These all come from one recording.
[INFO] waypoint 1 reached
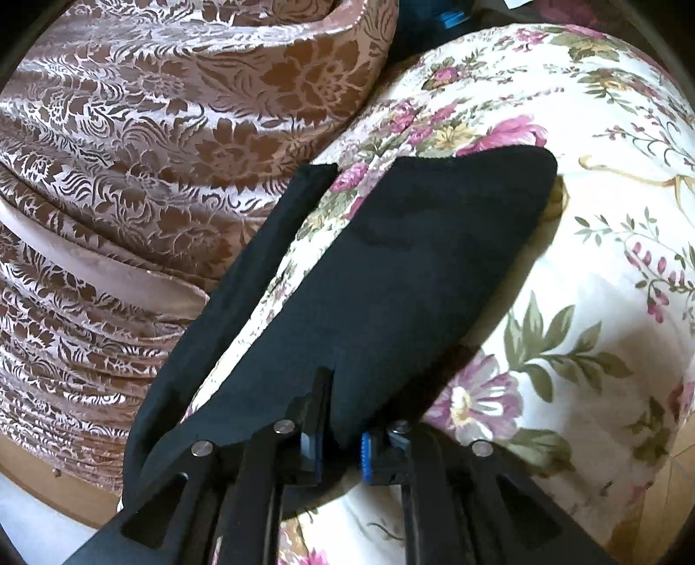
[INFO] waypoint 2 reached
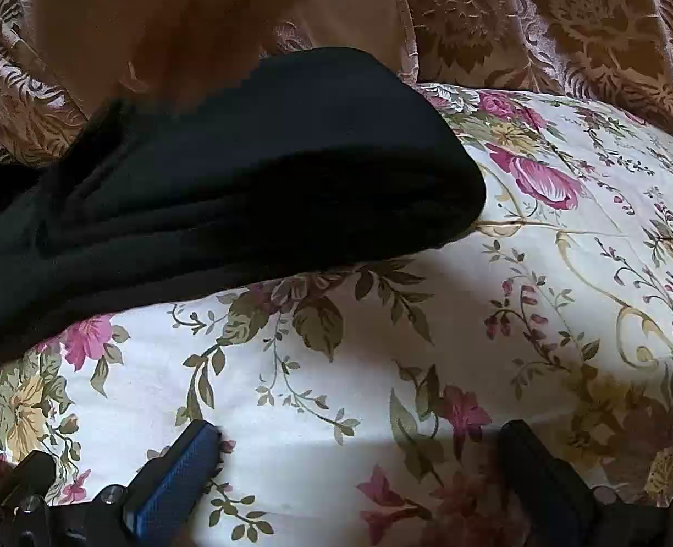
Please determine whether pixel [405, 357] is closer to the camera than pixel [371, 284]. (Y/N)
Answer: Y
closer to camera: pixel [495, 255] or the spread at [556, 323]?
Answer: the spread at [556, 323]
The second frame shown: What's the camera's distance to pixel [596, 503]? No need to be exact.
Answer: 5 cm
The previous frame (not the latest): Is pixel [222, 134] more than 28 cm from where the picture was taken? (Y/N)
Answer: Y
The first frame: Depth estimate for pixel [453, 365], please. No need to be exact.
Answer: 9 cm
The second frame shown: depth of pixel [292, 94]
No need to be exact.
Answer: 15 cm
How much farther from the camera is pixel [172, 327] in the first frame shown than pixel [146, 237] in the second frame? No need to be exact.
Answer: 45 cm
